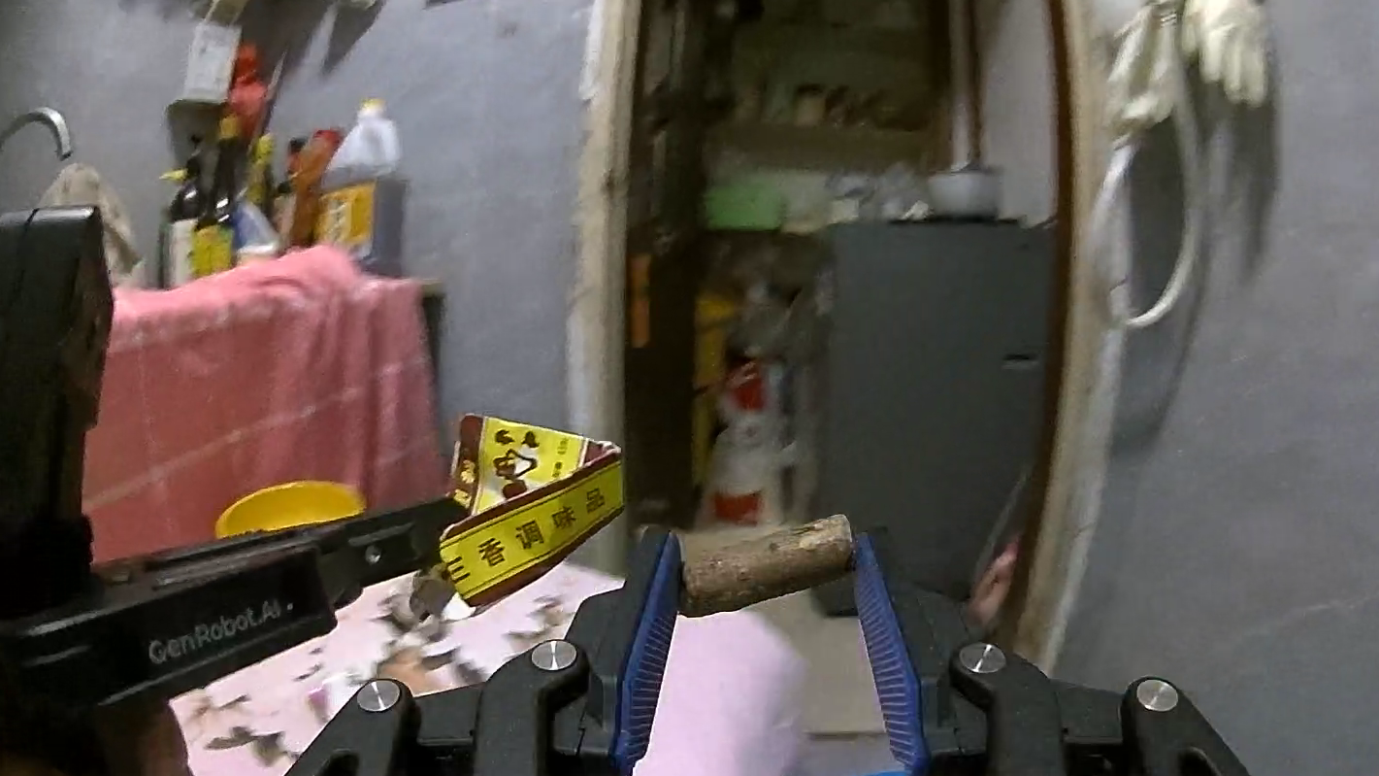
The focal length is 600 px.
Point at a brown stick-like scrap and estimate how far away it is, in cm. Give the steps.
Location: (794, 558)
Endpoints: (759, 536), (771, 597)
Size in pixels = sqrt((771 - 759)^2 + (597 - 536)^2) = 62 px
Physical size: about 1.3 cm
Depth = focal length * physical size / size in pixels = 600 * 1.3 / 62 = 12.6 cm
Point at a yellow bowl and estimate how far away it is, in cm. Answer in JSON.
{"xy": [281, 506], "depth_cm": 40.8}
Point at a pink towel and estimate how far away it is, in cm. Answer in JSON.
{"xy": [244, 379], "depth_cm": 39.3}
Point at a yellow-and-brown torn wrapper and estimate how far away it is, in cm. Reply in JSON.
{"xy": [535, 489], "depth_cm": 15.4}
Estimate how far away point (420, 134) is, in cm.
72.5
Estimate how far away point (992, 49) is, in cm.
148.1
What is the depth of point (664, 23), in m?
1.435
